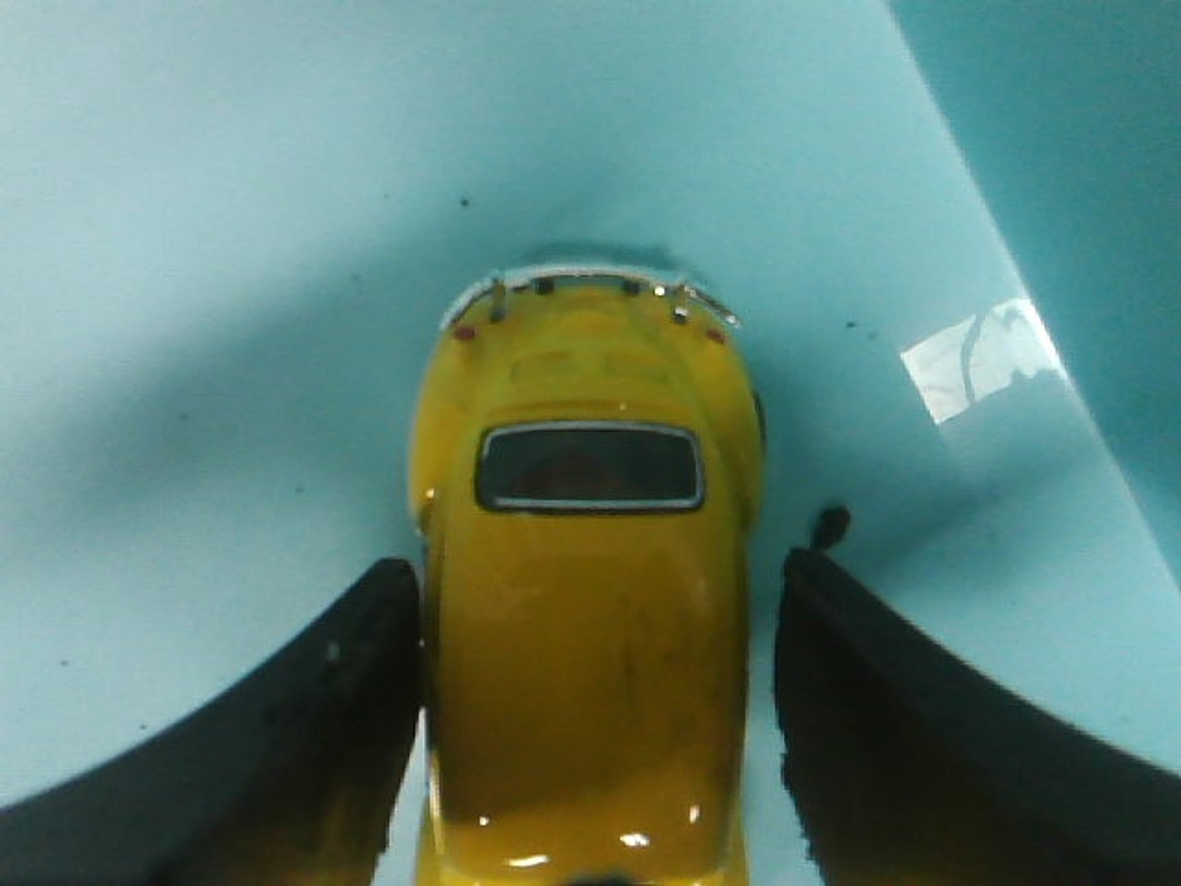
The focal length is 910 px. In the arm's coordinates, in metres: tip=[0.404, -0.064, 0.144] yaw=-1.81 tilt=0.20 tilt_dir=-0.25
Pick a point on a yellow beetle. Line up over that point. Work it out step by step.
Yellow beetle: pixel (585, 608)
Where the gripper would land: (588, 665)
Error right in the image ~ -0.001 m
Error up in the image ~ 0.013 m
Image right, in the arm's axes = (cos(yaw), sin(yaw)) = (cos(-1.81), sin(-1.81)) = (-0.237, -0.972)
Image up, in the arm's axes = (-sin(yaw), cos(yaw)) = (0.972, -0.237)
Move = error right * image right + error up * image up = -0.001 * (-0.237, -0.972) + 0.013 * (0.972, -0.237) = (0.013, -0.002) m
Target = tip + move = (0.404, -0.064) + (0.013, -0.002) = (0.417, -0.066) m
Distance to move = sqrt(0.013**2 + (-0.002)**2) = 0.013 m
Lined up to begin with (within 0.02 m)? 0.013 < 0.02, so yes
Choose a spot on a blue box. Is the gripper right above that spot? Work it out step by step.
Blue box: pixel (220, 220)
Where the gripper would land: (588, 665)
Error right in the image ~ -0.052 m
Error up in the image ~ 0.054 m
Image right, in the arm's axes = (cos(yaw), sin(yaw)) = (cos(-1.81), sin(-1.81)) = (-0.237, -0.972)
Image up, in the arm's axes = (-sin(yaw), cos(yaw)) = (0.972, -0.237)
Move = error right * image right + error up * image up = -0.052 * (-0.237, -0.972) + 0.054 * (0.972, -0.237) = (0.065, 0.038) m
Target = tip + move = (0.404, -0.064) + (0.065, 0.038) = (0.469, -0.026) m
Distance to move = sqrt(0.065**2 + 0.038**2) = 0.075 m
Lined up (within 0.02 m)? 0.075 >= 0.02, so no
